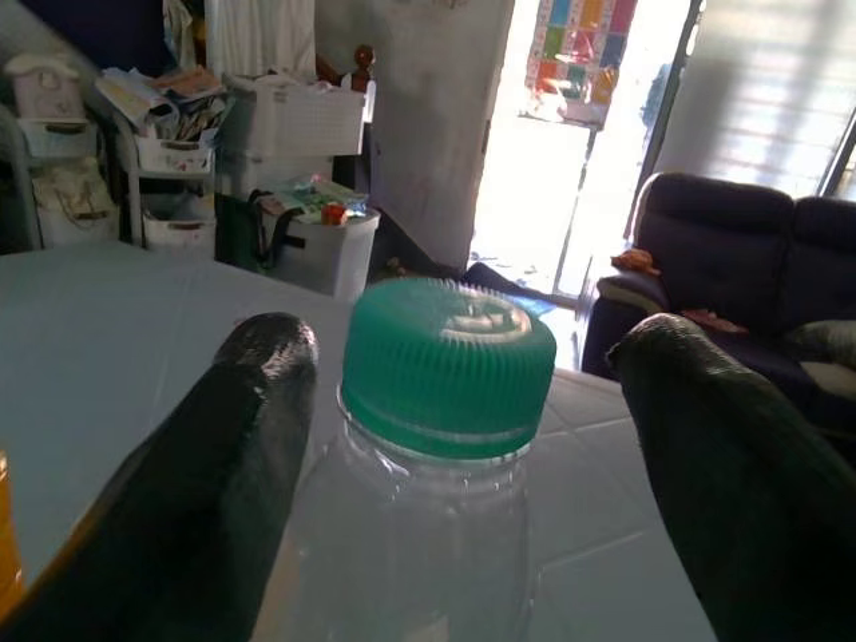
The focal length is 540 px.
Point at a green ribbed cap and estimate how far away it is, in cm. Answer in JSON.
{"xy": [450, 369], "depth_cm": 8.0}
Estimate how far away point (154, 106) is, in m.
1.358
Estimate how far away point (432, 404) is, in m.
0.082
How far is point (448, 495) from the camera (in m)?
0.098
